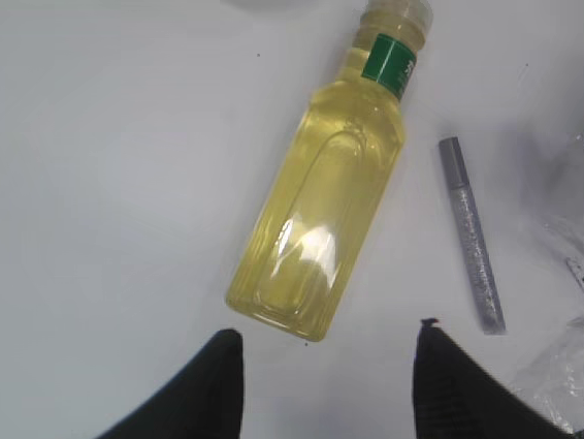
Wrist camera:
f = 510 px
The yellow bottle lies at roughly 0.274 metres from the camera.
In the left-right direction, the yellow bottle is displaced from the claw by 0.003 metres to the left.
